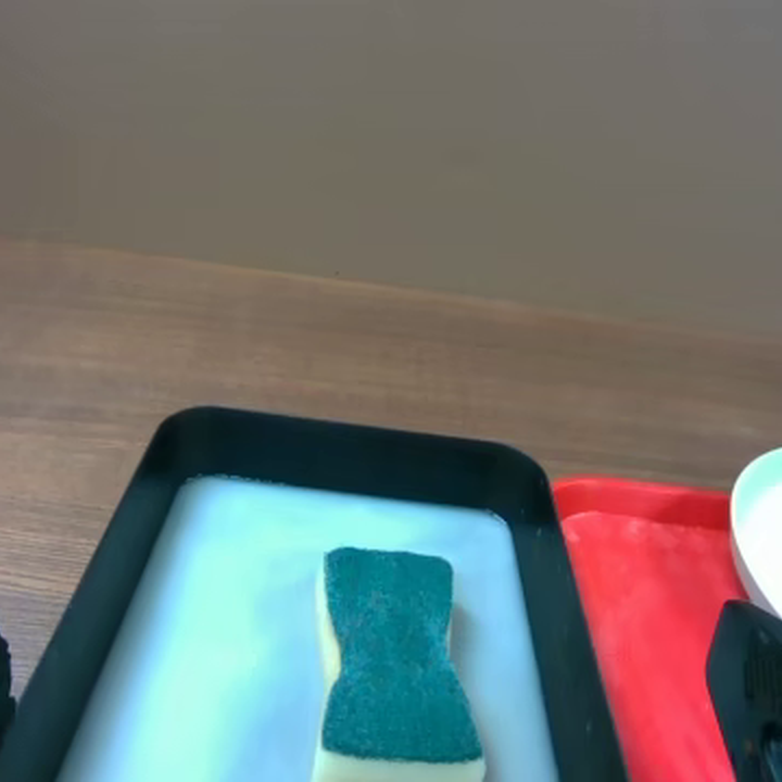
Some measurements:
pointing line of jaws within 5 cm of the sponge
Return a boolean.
False
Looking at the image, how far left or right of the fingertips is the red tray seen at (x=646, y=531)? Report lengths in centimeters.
My estimate is 15.0 cm to the right.
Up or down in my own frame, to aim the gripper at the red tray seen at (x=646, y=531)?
Go down.
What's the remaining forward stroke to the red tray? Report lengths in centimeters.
22.9 cm ahead.
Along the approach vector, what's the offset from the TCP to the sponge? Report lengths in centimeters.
Around 8.3 cm forward.
